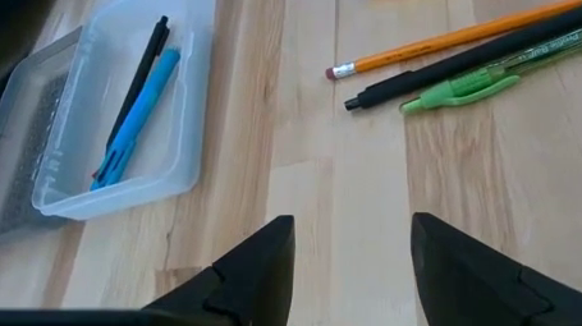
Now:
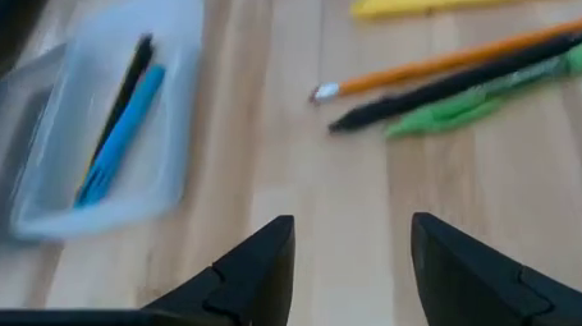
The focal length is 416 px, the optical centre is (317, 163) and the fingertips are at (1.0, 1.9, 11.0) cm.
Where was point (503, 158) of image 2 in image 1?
[524, 132]
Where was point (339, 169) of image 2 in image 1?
[356, 146]
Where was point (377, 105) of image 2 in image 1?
[395, 82]
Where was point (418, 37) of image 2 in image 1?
[436, 12]
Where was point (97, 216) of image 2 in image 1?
[116, 198]
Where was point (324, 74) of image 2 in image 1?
[340, 50]
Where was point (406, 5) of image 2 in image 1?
out of view
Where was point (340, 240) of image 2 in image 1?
[358, 219]
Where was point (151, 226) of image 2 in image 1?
[169, 207]
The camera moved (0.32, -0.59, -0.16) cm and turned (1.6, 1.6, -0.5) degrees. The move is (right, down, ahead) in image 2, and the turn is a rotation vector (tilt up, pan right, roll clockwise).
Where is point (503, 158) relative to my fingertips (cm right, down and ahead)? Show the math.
Match in image 1: (524, 132)
Lens distortion: small
Without the rotation = (524, 132) rotated by (-1.6, -1.6, 0.5) degrees = (510, 146)
Shift in y = 146 - 158 = -12 px
Pixels from centre = 146 - 163 = -17 px
Depth = (focal length × move down - pixels from centre × move ahead) / shift = (416 × (-0.59) - (-17) × (-0.16)) / (-12) = (-245.44 - 2.72) / (-12) = -248.16 / (-12) = 20.7 cm
Right of the camera = (x - centre x) × depth / focal length = (503 - 317) × 20.7 / 416 = 9.3 cm
Down from the camera = (y - centre y) × depth / focal length = (158 - 163) × 20.7 / 416 = -0.2 cm
From the fingertips = (right, down, depth) - fingertips = (9.3, -0.2, 20.7) - (1.0, 1.9, 11.0) = (8.3, -2.1, 9.7) cm
Would the fingertips close on that exact spot? no
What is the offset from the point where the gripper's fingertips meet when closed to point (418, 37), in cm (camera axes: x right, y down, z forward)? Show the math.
Match in image 1: (436, 12)
Lens distortion: small
Without the rotation = (436, 12) rotated by (-1.6, -1.6, 0.5) degrees = (424, 27)
Shift in y = 27 - 37 = -10 px
Pixels from centre = 27 - 163 = -136 px
Depth = (focal length × move down - pixels from centre × move ahead) / shift = (416 × (-0.59) - (-136) × (-0.16)) / (-10) = (-245.44 - 21.76) / (-10) = -267.2 / (-10) = 26.7 cm
Right of the camera = (x - centre x) × depth / focal length = (418 - 317) × 26.7 / 416 = 6.5 cm
Down from the camera = (y - centre y) × depth / focal length = (37 - 163) × 26.7 / 416 = -8.1 cm
From the fingertips = (right, down, depth) - fingertips = (6.5, -8.1, 26.7) - (1.0, 1.9, 11.0) = (5.5, -10.0, 15.7) cm
Would the fingertips close on that exact spot? no
